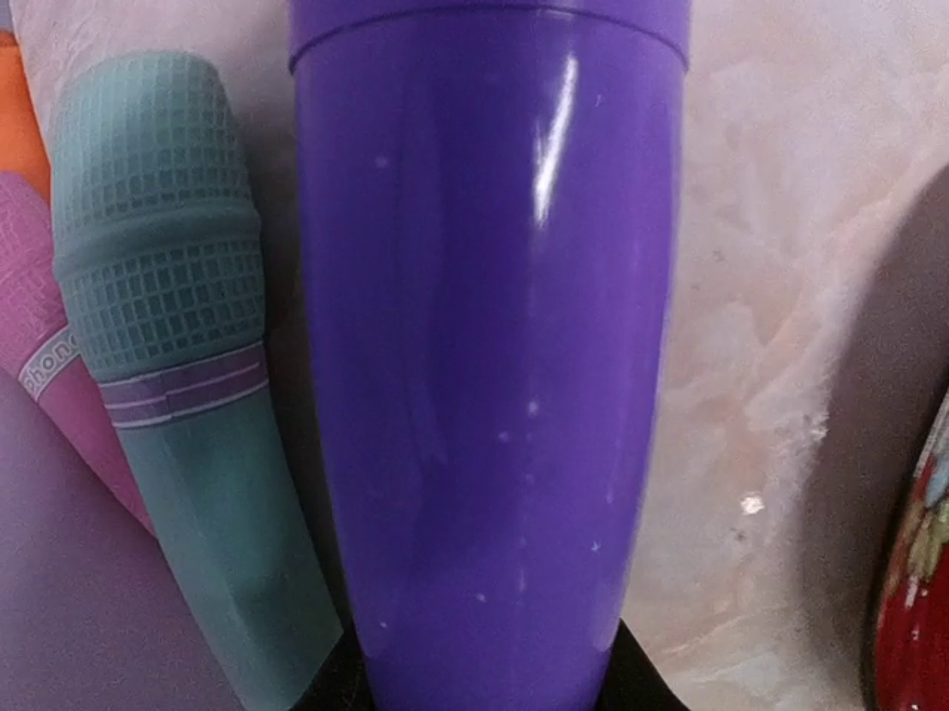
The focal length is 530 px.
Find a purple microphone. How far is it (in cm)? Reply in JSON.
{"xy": [490, 141], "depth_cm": 4.3}
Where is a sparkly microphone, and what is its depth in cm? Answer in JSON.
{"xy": [156, 222], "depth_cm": 7.6}
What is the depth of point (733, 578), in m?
0.09
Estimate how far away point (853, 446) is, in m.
0.08
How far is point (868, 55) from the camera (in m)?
0.07
